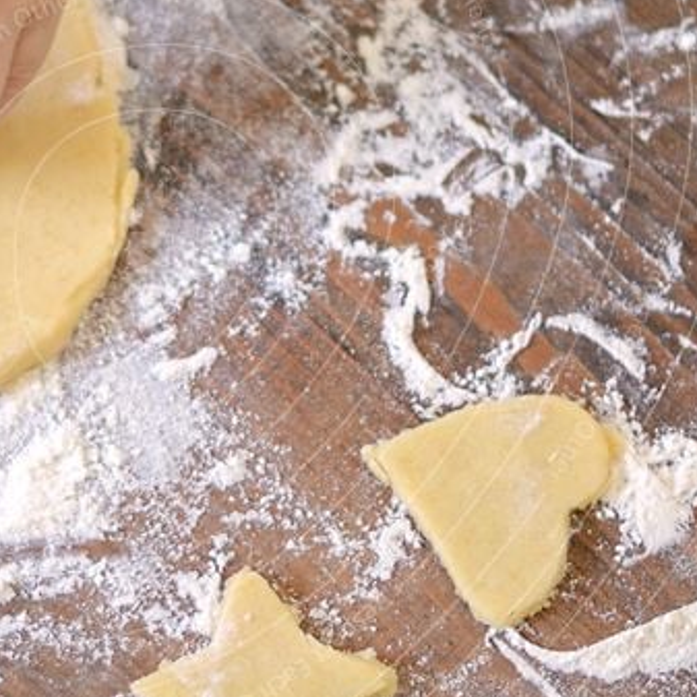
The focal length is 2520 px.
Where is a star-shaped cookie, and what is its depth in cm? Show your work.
Position in the image: (263, 683)
Endpoints: (139, 679), (396, 687)
Apparent size = sqrt((396 - 139)^2 + (687 - 679)^2) = 257 px
Physical size: about 5.9 cm
Depth = focal length * physical size / apparent size = 2520 * 5.9 / 257 = 57.9 cm
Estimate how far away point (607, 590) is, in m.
0.59
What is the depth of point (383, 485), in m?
0.60
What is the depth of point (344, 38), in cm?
61.3
